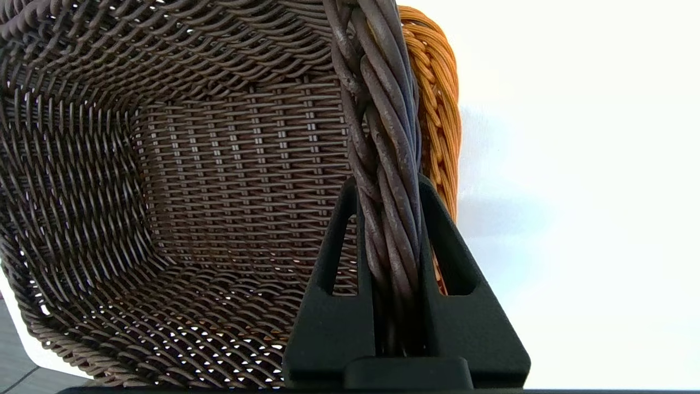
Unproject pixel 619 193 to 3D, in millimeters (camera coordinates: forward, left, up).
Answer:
(252, -228, 12)

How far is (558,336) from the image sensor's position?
28.5 centimetres

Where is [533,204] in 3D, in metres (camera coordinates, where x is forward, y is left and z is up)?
(0.266, -0.168, 0.004)

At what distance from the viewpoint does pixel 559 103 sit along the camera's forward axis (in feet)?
0.806

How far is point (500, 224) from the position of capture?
10.85 inches

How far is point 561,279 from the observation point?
0.901 feet

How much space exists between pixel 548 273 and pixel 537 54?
16.9cm

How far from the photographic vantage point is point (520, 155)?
260mm

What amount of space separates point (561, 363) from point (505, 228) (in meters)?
0.133

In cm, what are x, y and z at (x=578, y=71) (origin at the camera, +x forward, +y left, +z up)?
(23.9, -18.7, 9.8)

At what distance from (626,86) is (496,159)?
0.100 metres

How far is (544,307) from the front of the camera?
282 mm

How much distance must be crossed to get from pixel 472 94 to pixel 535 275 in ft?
0.507

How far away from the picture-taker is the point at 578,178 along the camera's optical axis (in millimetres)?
255

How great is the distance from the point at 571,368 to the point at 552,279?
0.283ft

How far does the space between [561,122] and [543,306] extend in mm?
148

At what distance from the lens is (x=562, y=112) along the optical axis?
247mm

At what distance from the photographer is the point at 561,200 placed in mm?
261
